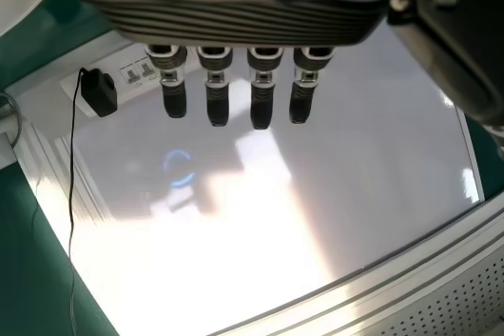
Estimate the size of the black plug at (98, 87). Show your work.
Actual span ≈ 5.9 cm
Edge pixels: (97, 68), (100, 116)
Span in the image = √((100 − 97)² + (116 − 68)²) = 48 px
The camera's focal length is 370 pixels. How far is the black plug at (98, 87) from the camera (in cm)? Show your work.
Depth = focal length × actual span ÷ span in the image = 370 × 5.9 ÷ 48 = 45.5 cm
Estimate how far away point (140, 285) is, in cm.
56.0
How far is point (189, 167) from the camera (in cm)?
54.2
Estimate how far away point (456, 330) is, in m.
0.653
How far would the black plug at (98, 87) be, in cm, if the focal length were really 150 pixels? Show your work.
Depth = focal length × actual span ÷ span in the image = 150 × 5.9 ÷ 48 = 18.4 cm
